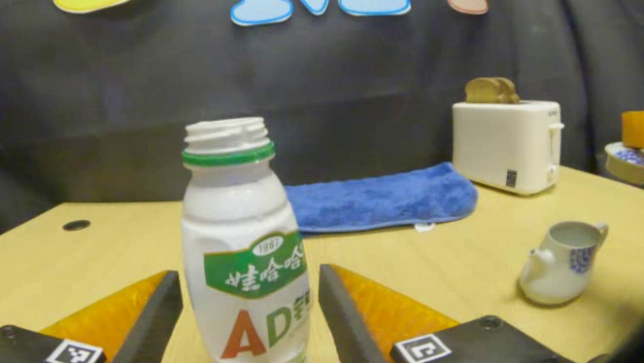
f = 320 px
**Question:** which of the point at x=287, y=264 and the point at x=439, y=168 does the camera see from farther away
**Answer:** The point at x=439, y=168

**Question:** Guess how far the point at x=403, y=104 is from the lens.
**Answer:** 23.3 inches

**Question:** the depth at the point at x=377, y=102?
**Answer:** 22.7 inches

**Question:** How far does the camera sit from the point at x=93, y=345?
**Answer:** 2.7 inches

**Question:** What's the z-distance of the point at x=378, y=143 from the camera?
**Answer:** 23.9 inches

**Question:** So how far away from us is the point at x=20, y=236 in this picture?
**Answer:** 14.0 inches

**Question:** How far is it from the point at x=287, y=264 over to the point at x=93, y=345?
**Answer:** 3.3 inches

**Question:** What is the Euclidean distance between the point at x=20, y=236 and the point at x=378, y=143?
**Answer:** 28.3 inches

